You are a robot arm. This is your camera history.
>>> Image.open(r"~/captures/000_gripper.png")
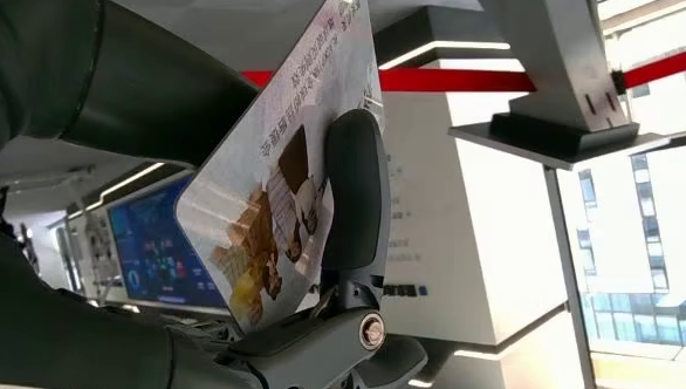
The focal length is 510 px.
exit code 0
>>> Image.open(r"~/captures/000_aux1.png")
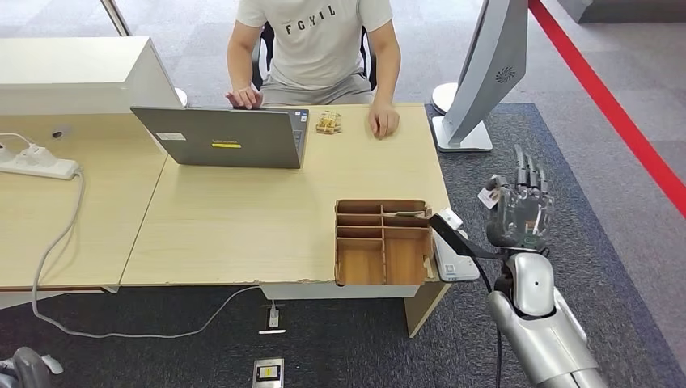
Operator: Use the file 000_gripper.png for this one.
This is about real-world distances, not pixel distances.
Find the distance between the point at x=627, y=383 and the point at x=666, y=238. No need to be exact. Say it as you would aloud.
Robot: Four feet
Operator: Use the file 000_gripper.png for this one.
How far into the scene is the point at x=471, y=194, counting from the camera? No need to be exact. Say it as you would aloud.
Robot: Eleven feet
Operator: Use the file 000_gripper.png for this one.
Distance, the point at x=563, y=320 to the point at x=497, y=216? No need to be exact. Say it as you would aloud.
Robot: Four feet
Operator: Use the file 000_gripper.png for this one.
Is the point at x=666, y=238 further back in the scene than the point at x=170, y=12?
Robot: Yes
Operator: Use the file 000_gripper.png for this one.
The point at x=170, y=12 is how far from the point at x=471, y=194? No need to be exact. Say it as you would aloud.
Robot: Seven feet
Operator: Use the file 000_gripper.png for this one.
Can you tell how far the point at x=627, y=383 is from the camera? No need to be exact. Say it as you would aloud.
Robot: Thirteen feet
